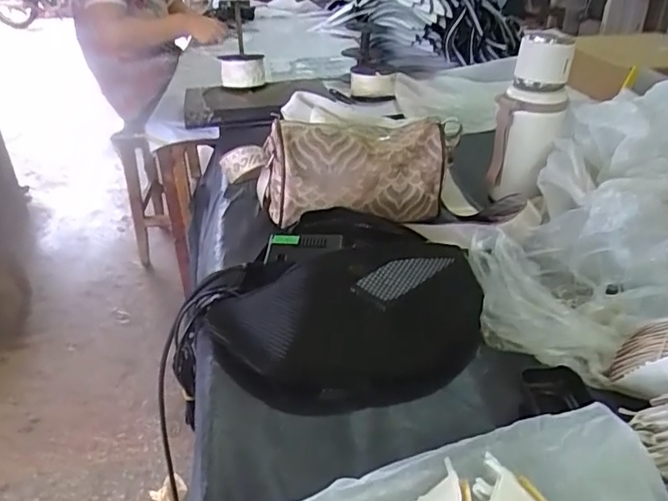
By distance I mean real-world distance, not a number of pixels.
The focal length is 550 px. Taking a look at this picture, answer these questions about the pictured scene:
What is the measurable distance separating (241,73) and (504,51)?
0.594 metres

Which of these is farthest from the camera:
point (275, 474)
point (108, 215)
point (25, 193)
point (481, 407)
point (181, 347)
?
point (25, 193)

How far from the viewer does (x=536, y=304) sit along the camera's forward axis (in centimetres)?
50.6

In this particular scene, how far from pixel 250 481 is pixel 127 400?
1139 mm

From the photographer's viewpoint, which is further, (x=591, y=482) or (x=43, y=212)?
(x=43, y=212)

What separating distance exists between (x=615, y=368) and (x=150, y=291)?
5.058ft

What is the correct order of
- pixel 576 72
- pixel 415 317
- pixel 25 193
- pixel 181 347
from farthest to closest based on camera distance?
pixel 25 193
pixel 576 72
pixel 181 347
pixel 415 317

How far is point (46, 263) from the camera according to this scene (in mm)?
1972

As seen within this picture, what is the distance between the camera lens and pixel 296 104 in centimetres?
87.3

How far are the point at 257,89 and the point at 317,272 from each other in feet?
2.206

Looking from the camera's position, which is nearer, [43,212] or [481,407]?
[481,407]

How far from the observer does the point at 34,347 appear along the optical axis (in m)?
1.570

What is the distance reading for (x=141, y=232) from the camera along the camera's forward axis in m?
1.929

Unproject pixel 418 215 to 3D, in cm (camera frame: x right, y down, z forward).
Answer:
(11.1, -4.6, 71.5)

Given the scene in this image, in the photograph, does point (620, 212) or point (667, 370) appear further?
point (620, 212)

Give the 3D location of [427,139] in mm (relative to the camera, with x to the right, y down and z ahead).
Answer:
(119, -141, 697)

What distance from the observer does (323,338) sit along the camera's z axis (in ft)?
1.632

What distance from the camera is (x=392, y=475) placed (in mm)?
362

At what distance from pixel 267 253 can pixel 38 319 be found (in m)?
1.464

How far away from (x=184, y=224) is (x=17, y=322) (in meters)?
0.978

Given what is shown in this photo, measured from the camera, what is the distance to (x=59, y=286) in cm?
188.4

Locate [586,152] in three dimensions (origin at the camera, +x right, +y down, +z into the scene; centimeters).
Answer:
(32.0, -12.4, 69.5)

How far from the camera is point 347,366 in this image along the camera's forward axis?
490mm
